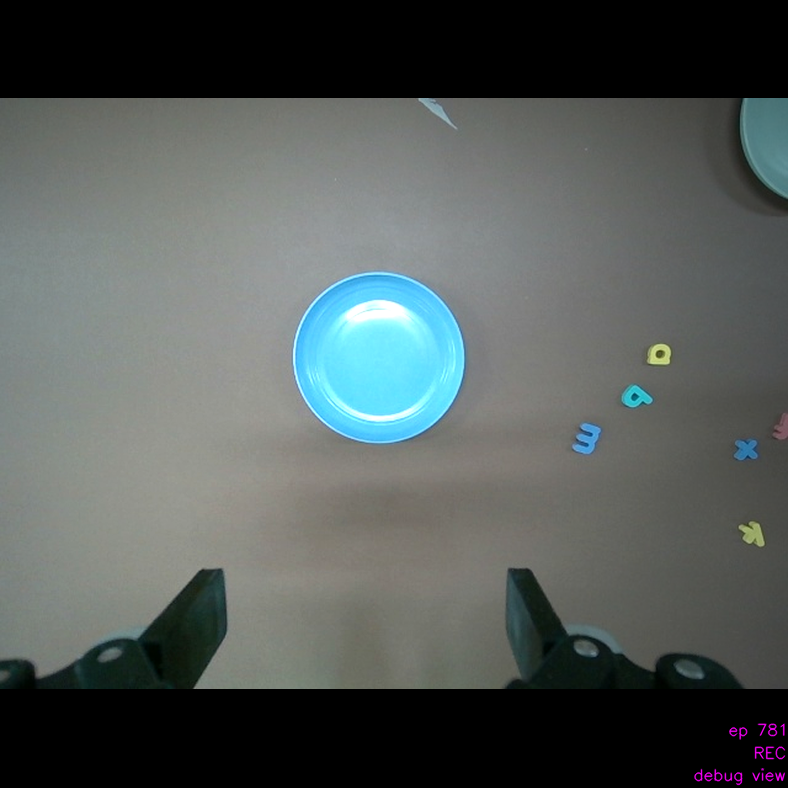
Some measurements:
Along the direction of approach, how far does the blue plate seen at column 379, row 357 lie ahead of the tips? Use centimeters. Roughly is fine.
41

